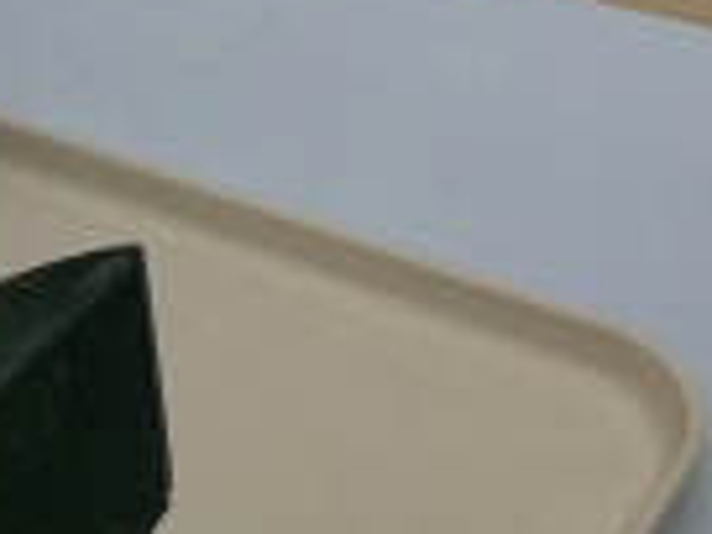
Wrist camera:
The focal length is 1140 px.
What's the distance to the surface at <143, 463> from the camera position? around 9.6cm
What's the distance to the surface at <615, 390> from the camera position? around 24.1cm
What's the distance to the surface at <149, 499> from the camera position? around 9.8cm
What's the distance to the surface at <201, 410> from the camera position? around 24.7cm
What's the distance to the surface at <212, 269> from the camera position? around 29.4cm
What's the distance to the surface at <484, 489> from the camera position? around 22.1cm
